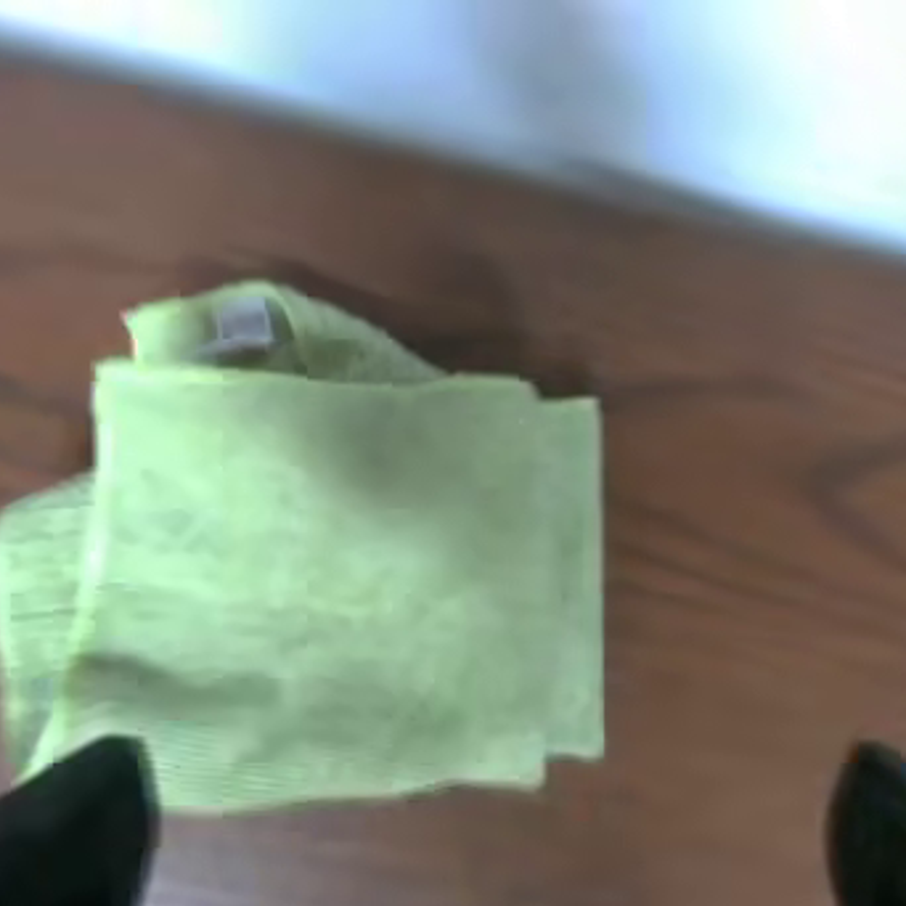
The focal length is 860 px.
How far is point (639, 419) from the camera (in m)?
0.339
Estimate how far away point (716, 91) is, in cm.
33.3
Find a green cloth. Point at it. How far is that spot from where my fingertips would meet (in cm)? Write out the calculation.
Where the fingertips would meet: pixel (474, 783), depth ≈ 9.5 cm
Green cloth: pixel (321, 597), depth ≈ 26.6 cm
Forward = object depth - fingertip depth = 26.6 - 9.5 = 17.1 cm
Right of the fingertips ≈ -4.9 cm
Down from the fingertips ≈ 0.3 cm
Straight-line distance = √(forward² + right² + down²) = √(17.1² + (-4.9)² + 0.3²) = 17.8 cm
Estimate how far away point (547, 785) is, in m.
0.309
